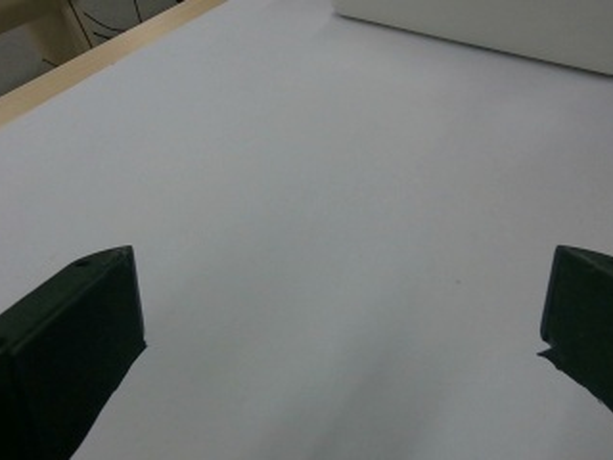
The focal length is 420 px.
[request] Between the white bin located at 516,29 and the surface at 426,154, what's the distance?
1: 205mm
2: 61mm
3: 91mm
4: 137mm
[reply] 4
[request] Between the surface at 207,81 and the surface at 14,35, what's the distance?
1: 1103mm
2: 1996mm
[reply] 2
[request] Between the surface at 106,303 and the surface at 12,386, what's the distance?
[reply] 22mm
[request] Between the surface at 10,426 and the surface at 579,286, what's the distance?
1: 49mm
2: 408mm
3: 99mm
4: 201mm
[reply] 3
